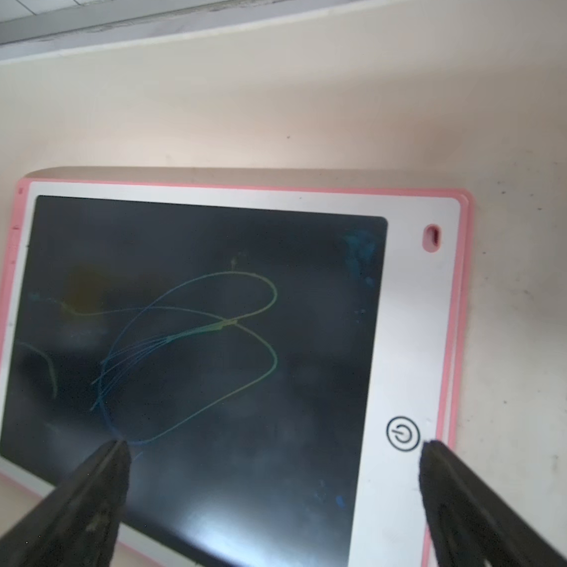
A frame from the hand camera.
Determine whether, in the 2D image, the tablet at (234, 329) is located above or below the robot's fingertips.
above

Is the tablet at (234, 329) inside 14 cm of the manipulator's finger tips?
yes

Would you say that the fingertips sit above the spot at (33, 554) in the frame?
yes

